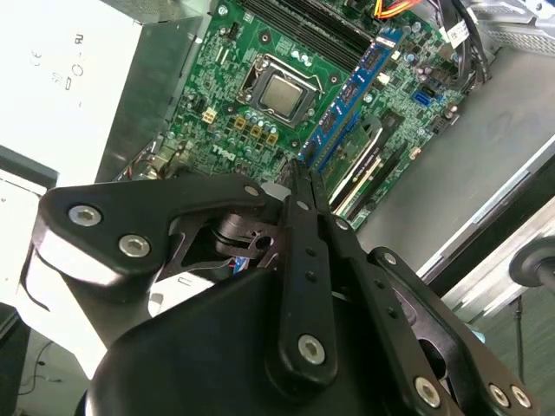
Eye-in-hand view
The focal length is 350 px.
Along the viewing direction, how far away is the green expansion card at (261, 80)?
Approx. 0.329 metres
